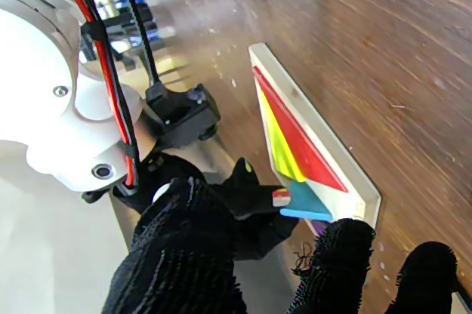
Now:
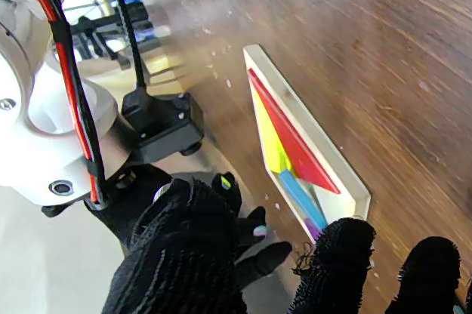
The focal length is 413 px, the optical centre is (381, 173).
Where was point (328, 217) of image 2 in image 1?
[335, 217]
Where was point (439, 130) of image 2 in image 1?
[455, 129]
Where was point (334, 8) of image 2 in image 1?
[344, 3]
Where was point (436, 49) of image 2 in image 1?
[453, 44]
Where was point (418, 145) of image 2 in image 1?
[432, 144]
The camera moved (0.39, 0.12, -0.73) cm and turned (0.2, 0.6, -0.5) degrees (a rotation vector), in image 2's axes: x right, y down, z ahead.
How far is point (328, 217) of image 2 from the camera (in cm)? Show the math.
In image 1: (335, 217)
Lens distortion: small
With the camera's turn undone = (335, 217) rotated by (-0.2, -0.6, 0.5) degrees = (330, 218)
Parallax in x = 330 − 328 = 2 px, too small to triangulate
Estimated depth ≈ 32.1 cm
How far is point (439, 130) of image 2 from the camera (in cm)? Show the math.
In image 1: (455, 129)
Lens distortion: small
With the camera's turn undone = (455, 129) rotated by (-0.2, -0.6, 0.5) degrees = (451, 131)
Parallax in x = 451 − 439 = 12 px
Pixels from centre = 451 − 381 = 70 px
Depth = (focal length × move right − pixels from centre × move ahead) ÷ parallax = (413 × 0.39 − 70 × (-0.73)) ÷ 12 = (161.07 − (-51.1)) ÷ 12 = 212.17 ÷ 12 = 17.7 cm
